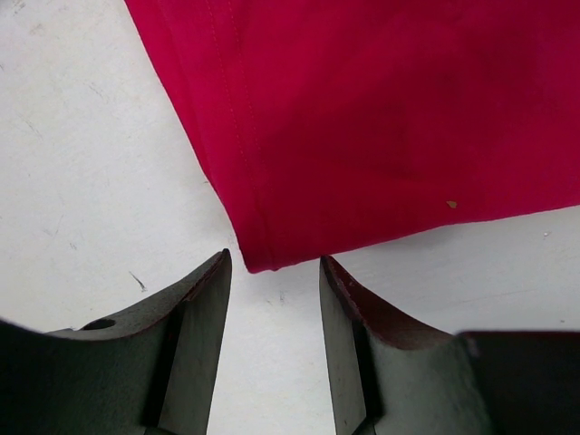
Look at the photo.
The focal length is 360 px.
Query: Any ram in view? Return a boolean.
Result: False
Query: Depth of point 35,59 from the viewer? Use meters.
Result: The depth is 0.146 m.
